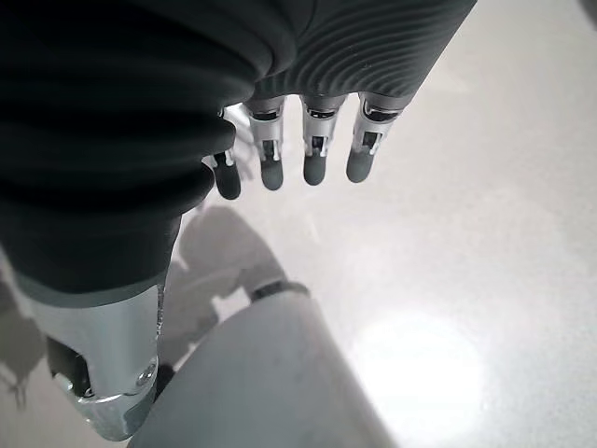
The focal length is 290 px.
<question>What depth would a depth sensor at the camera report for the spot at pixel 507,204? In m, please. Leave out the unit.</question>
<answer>0.547</answer>
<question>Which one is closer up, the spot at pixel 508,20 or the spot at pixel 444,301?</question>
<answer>spot at pixel 444,301</answer>
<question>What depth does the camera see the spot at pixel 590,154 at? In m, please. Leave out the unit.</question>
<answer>0.549</answer>
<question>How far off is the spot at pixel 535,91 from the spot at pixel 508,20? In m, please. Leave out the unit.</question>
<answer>0.178</answer>
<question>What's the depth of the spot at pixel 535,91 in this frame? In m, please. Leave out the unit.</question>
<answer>0.580</answer>
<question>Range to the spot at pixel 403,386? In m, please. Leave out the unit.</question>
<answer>0.512</answer>
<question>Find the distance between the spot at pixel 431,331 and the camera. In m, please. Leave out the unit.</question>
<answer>0.523</answer>
